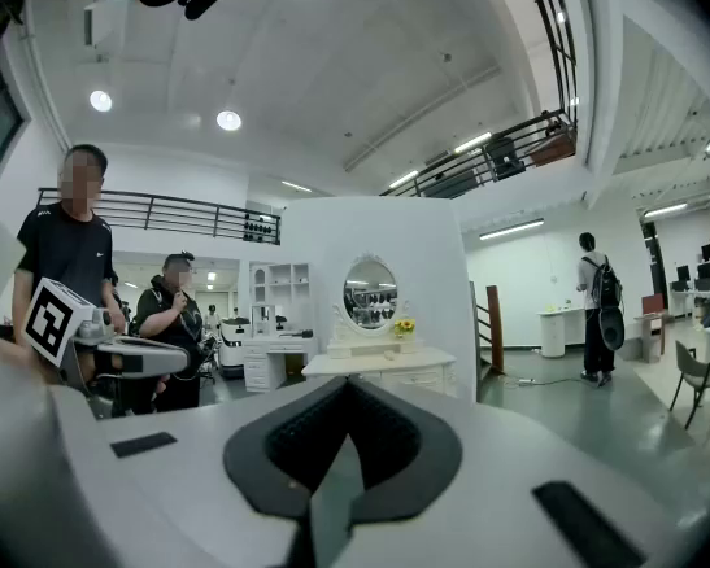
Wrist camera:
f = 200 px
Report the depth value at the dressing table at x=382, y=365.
1.20 m
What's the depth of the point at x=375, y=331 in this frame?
1.57 m
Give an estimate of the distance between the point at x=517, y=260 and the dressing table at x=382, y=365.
3.72 m
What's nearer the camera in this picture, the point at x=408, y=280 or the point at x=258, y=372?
the point at x=408, y=280
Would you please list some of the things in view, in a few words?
People, mirror, flowers, backpack, chair, railings, ceiling lights
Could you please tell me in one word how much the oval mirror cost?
Unknown
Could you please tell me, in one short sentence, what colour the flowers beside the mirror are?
The flowers are yellow.
